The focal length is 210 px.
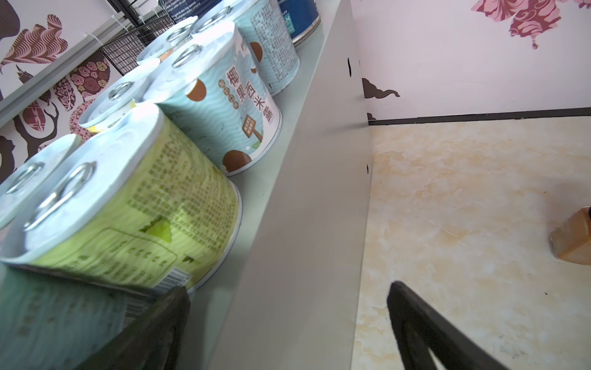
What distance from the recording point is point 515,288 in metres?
0.30

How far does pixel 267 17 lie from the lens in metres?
0.15

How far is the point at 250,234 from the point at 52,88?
2.403 ft

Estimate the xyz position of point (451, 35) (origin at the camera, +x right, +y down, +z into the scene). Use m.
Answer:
(0.337, -0.266, 0.422)

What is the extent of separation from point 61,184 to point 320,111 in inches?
6.93

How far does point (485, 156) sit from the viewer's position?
0.42 meters

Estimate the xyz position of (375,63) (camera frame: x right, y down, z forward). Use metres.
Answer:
(0.221, -0.260, 0.516)

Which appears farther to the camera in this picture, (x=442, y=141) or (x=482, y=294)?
(x=442, y=141)

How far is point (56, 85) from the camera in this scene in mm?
521

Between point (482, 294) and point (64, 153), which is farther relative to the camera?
point (482, 294)

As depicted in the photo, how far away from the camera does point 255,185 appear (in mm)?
131

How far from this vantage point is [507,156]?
403 millimetres

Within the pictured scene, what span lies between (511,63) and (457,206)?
29.5 cm

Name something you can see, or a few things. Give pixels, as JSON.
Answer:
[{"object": "small amber jar", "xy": [572, 240]}]

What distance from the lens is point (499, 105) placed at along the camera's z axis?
0.47 metres

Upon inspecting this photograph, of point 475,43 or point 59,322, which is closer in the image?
point 59,322

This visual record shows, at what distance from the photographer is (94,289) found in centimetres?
8.2

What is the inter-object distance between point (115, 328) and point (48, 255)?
0.131 feet
